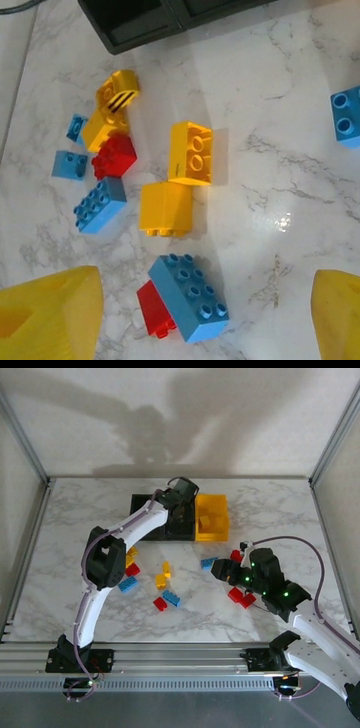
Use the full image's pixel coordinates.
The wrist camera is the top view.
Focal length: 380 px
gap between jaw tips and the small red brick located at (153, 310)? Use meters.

0.237

